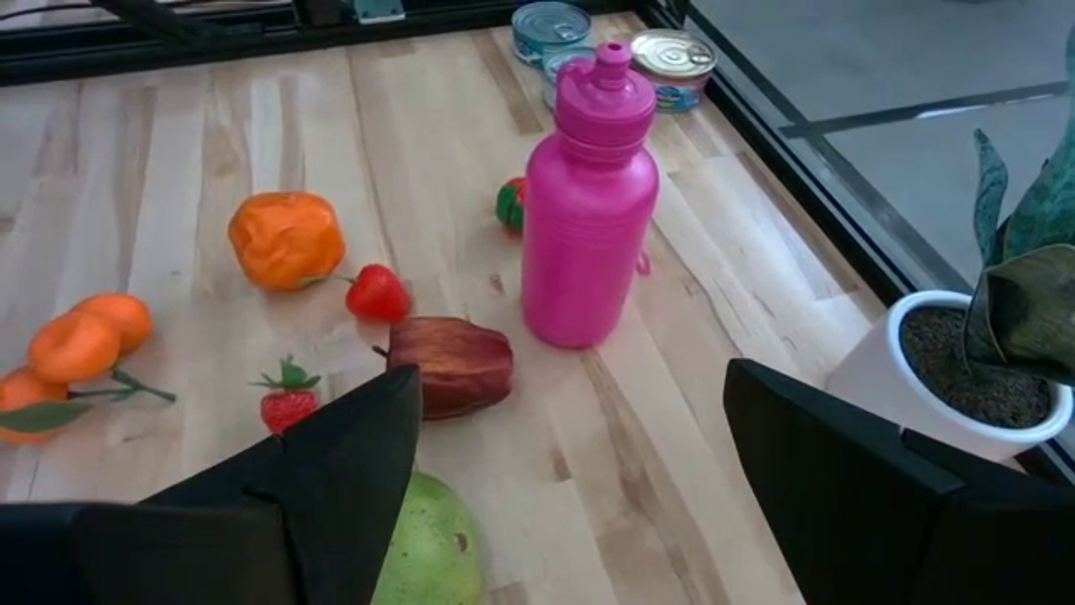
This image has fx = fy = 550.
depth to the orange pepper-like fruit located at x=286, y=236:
0.358 meters.
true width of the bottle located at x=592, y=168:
0.067 meters.
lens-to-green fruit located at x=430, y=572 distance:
0.233 meters.
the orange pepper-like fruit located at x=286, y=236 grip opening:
0.067 meters.
